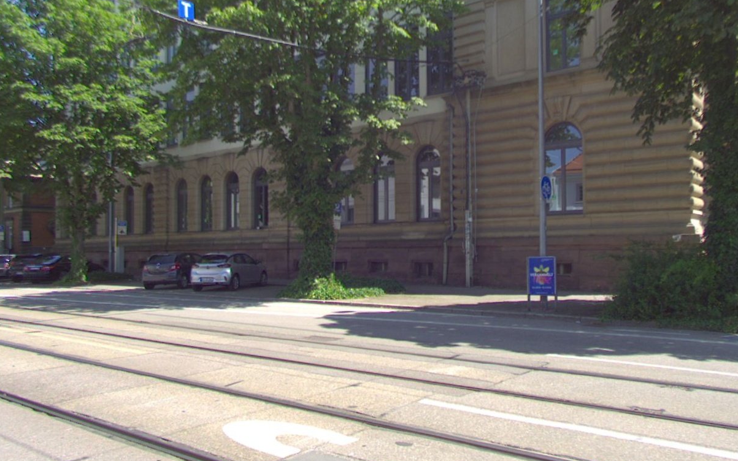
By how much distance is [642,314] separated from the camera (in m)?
12.2

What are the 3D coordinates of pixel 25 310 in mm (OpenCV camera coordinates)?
(-9389, 2127, 17229)

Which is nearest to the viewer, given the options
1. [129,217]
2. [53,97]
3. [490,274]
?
[490,274]

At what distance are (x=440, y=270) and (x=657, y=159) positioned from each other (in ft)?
27.8

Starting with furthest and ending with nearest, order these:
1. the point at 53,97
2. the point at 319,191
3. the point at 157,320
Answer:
the point at 53,97
the point at 319,191
the point at 157,320

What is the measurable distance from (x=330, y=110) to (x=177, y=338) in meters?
9.98

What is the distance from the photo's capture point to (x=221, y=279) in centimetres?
2272

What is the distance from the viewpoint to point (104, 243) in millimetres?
39736

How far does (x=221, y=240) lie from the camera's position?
32.0m

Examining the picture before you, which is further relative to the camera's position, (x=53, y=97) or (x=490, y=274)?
(x=53, y=97)

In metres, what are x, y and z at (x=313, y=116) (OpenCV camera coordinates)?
(-1.58, -3.24, 17.91)

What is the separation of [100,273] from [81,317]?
61.3ft

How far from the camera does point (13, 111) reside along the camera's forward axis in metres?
27.1

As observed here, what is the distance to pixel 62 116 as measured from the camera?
27.9 meters

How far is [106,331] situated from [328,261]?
27.8ft

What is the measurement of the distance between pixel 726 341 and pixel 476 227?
40.6 ft

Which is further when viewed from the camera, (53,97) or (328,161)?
(53,97)

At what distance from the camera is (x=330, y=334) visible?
36.4ft

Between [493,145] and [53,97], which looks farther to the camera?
[53,97]

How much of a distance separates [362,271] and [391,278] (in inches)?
61.4

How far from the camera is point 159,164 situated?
96.1ft

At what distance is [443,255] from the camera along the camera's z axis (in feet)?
74.2

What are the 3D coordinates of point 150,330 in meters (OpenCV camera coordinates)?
(-4.20, 1.89, 12.04)
